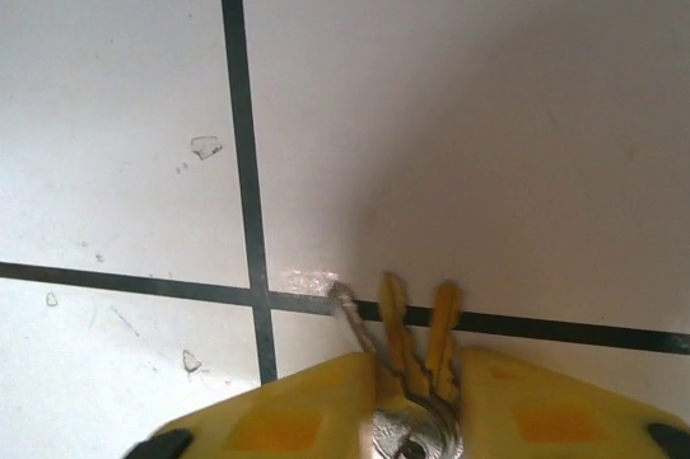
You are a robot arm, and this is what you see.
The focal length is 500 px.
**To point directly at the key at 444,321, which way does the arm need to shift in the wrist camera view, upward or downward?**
up

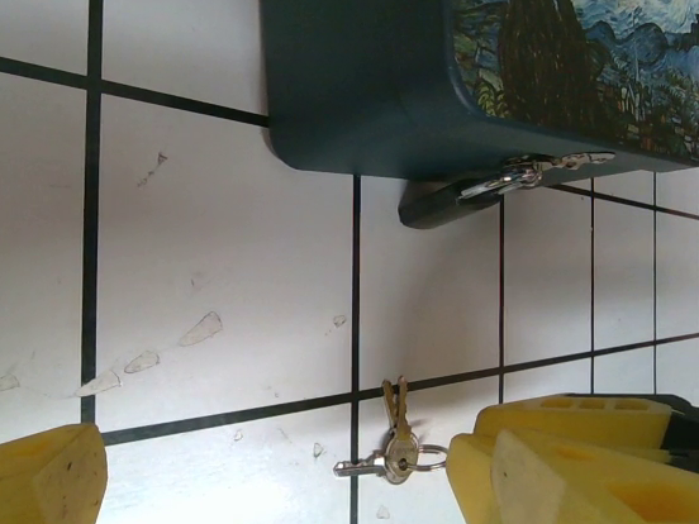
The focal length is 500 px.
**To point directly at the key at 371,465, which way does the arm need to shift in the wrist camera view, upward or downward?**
down

